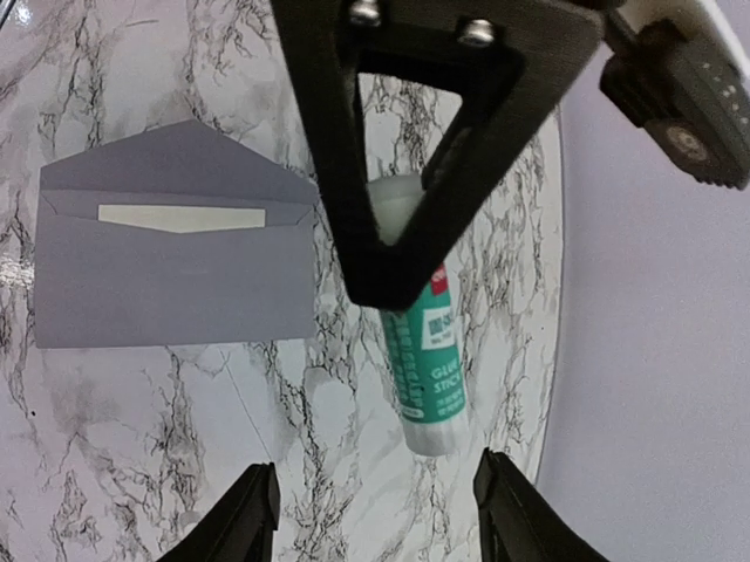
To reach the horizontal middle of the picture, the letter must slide right.
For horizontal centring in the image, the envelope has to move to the right.
